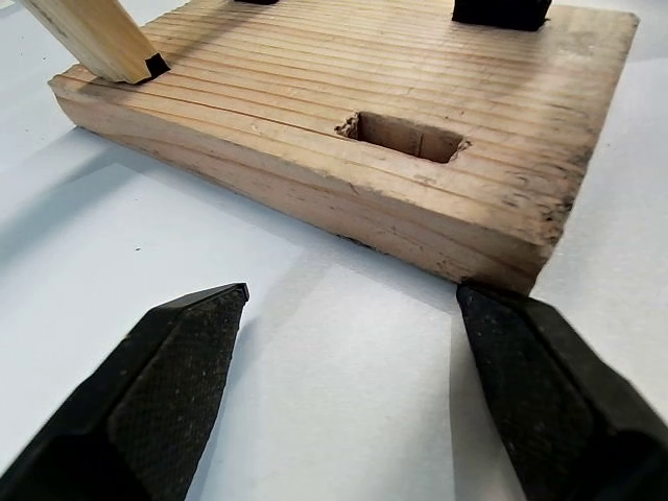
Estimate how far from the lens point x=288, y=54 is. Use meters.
0.148 meters

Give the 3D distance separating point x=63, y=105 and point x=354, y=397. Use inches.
8.8 inches

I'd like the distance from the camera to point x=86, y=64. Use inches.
6.1 inches

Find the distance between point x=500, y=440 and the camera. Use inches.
3.1 inches

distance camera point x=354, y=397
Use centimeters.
8.7 centimeters

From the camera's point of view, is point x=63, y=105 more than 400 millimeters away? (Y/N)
N

